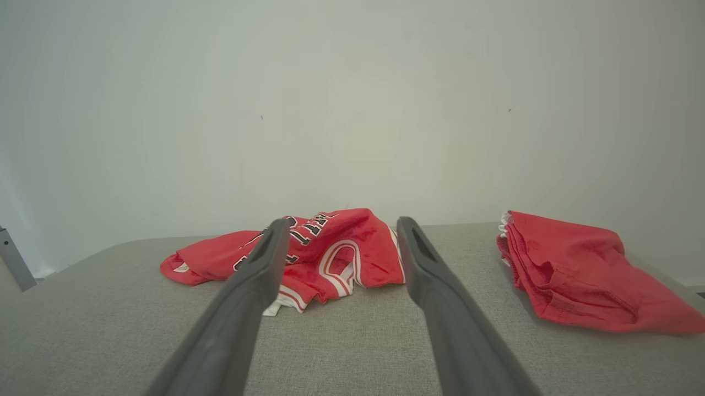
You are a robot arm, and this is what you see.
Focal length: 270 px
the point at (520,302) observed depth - 0.298 m
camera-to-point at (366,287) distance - 0.327 m
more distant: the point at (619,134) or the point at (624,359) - the point at (619,134)
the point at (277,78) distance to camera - 0.622 m
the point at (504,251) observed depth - 0.351 m
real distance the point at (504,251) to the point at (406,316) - 0.164 m
